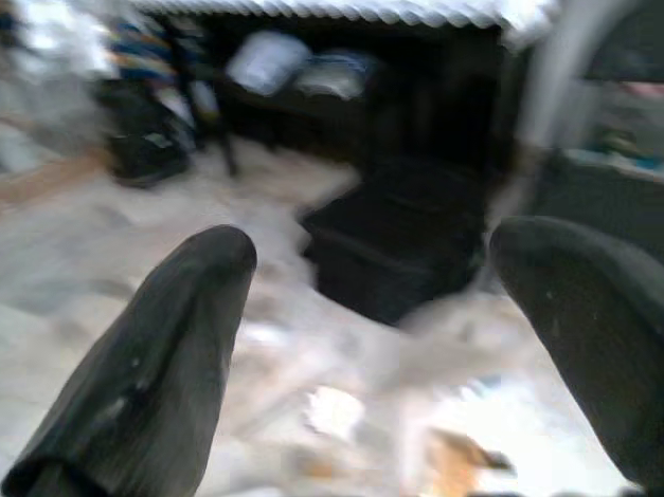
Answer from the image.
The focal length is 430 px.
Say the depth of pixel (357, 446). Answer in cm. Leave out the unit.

84.4

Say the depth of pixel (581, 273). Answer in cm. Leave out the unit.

7.2

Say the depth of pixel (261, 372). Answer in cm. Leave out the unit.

98.0

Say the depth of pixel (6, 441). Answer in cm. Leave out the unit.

88.4

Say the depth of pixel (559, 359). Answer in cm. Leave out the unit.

8.4

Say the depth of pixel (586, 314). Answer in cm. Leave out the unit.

7.4

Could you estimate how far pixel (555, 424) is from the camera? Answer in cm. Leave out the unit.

84.8

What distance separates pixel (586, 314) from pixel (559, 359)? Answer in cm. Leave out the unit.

1.5

